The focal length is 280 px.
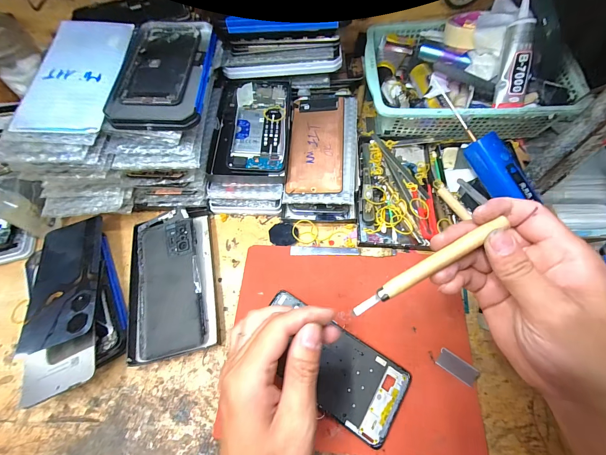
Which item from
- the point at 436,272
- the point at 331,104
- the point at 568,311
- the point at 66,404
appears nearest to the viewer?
the point at 568,311

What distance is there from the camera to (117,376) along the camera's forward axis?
30.3 cm

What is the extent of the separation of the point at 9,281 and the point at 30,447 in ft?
0.691

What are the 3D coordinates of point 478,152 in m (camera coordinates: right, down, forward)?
(0.205, -0.088, 0.330)

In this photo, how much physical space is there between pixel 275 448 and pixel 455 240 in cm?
18.2

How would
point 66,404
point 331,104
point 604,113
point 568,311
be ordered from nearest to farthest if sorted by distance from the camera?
point 568,311 < point 604,113 < point 66,404 < point 331,104

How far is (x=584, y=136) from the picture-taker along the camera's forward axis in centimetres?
28.1

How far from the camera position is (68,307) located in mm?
298

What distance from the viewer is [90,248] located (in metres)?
0.343

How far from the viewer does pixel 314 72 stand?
407 millimetres

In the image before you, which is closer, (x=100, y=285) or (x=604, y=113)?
(x=604, y=113)

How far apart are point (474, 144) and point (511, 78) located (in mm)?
103

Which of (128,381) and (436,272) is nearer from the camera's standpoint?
(436,272)

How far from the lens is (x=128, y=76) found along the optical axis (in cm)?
30.7

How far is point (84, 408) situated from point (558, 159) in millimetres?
573

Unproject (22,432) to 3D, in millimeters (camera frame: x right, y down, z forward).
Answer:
(-282, 205, 283)

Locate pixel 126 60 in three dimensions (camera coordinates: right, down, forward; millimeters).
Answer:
(-195, -184, 312)

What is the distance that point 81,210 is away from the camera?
1.107 ft

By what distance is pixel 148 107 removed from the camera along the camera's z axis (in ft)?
0.956

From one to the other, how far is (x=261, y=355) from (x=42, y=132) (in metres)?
0.284

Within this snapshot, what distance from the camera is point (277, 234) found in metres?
0.365

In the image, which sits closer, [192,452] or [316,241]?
[192,452]

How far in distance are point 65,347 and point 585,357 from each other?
431 millimetres
